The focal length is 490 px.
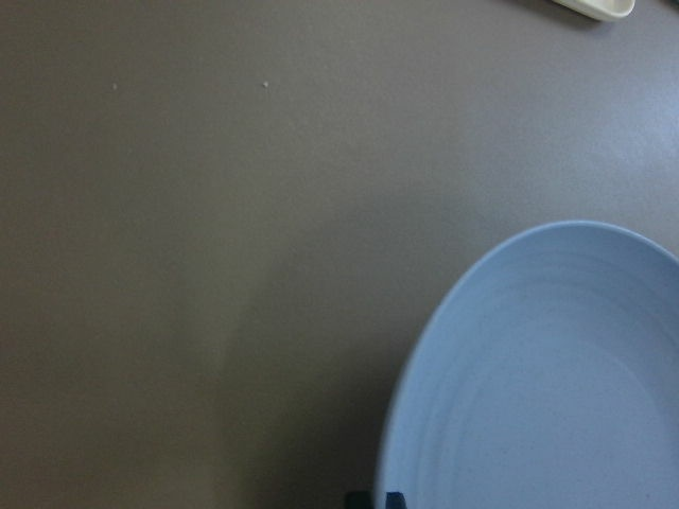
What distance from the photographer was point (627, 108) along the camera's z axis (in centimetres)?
31.1

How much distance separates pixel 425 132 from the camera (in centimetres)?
24.2

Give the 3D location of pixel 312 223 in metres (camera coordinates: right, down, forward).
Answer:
(-0.012, -0.014, 0.207)

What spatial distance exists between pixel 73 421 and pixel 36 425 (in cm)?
1.1

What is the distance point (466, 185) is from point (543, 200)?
0.05 meters

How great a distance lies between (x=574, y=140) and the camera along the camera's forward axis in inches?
11.18

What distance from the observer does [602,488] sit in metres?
0.22

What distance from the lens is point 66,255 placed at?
16.9 cm

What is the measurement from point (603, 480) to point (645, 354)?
0.203 ft

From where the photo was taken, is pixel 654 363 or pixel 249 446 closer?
pixel 249 446

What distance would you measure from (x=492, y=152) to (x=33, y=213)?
0.21 metres

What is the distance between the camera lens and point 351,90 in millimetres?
231

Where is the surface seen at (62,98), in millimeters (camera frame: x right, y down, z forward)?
(-102, -59, 181)

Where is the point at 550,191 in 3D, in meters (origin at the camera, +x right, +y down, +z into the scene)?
(0.114, -0.036, 0.267)

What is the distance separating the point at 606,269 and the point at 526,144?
8.2 cm

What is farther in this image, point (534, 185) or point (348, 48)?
point (534, 185)

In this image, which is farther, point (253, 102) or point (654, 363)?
point (654, 363)

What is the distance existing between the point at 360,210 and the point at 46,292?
0.12 metres

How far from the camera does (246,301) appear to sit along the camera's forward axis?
188 millimetres

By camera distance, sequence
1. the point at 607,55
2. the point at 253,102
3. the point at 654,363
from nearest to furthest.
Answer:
the point at 253,102 → the point at 654,363 → the point at 607,55

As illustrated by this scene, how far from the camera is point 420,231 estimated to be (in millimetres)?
227

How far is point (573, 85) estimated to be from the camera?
0.30 metres

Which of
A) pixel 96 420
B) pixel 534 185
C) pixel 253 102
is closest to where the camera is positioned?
pixel 96 420
